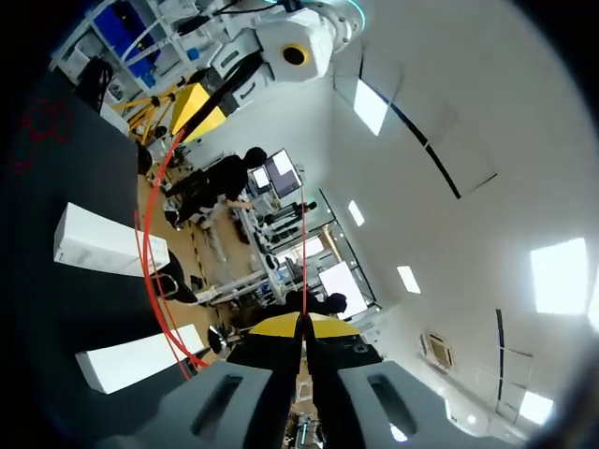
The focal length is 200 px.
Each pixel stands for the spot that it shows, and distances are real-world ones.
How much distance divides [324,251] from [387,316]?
269.7 centimetres

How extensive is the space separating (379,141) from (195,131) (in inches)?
107.80

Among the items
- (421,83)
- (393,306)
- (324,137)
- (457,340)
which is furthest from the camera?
(393,306)

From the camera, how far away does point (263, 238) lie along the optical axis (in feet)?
6.655

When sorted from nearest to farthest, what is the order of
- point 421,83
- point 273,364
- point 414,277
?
point 273,364 → point 421,83 → point 414,277

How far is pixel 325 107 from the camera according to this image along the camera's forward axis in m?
2.959

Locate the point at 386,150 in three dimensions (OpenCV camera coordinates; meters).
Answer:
(1.095, -1.058, 2.342)

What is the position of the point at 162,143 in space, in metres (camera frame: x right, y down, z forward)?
(-1.435, -0.862, 1.472)

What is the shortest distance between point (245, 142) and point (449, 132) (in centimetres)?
292.6

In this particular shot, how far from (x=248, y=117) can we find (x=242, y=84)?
288.2 cm

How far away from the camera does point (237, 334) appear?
1578 mm

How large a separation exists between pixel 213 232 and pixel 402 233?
281.8 cm

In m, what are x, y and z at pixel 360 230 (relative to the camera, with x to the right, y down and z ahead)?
(1.484, 0.044, 5.069)

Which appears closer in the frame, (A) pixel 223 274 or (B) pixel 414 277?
(A) pixel 223 274

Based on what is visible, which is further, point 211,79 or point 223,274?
point 223,274

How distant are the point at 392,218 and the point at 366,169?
0.953 metres

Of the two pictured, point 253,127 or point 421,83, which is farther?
point 253,127

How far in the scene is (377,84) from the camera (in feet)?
5.489

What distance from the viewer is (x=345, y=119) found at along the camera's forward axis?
287.4 centimetres

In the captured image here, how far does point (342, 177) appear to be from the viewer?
4.595 m

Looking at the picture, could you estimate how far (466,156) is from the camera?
1.126 meters

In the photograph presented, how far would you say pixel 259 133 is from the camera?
115.41 inches

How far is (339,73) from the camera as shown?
2.166 metres
